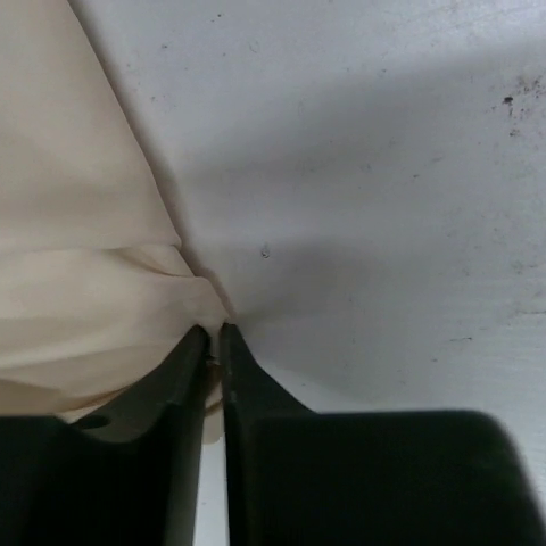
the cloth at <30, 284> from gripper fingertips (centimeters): 7.1
